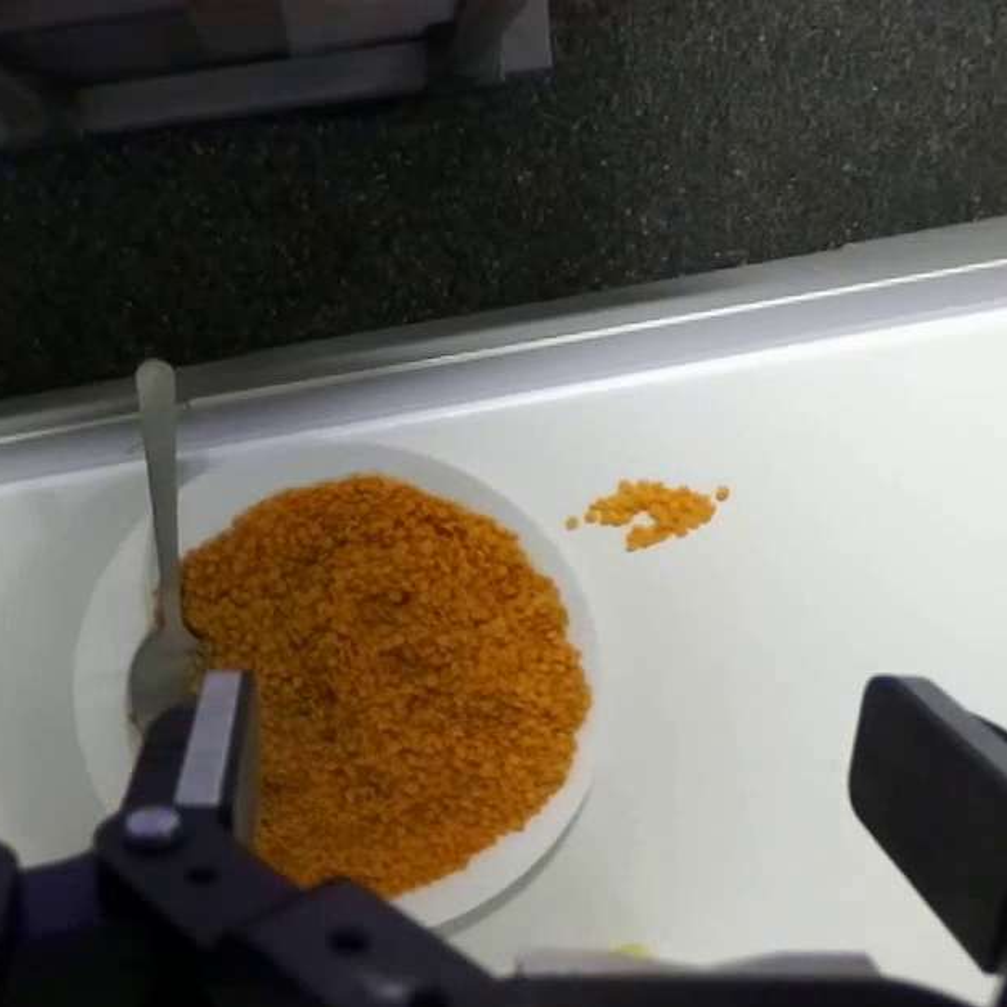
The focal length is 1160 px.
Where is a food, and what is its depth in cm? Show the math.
Position in the image: (369, 592)
Edge pixels: (335, 481), (455, 870)
Span in the image = √((455 - 335)² + (870 - 481)²) = 407 px
Physical span ≈ 14.7 cm
Depth = focal length × physical span / span in the image = 1160 × 14.7 / 407 = 41.9 cm
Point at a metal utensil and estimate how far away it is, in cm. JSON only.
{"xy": [161, 669], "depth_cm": 40.9}
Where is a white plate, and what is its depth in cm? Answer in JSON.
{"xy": [246, 476], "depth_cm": 39.9}
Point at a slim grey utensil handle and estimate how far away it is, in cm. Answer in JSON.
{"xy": [153, 375], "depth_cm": 35.1}
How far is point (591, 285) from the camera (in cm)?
124.1
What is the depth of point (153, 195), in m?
1.205
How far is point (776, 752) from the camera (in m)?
0.426
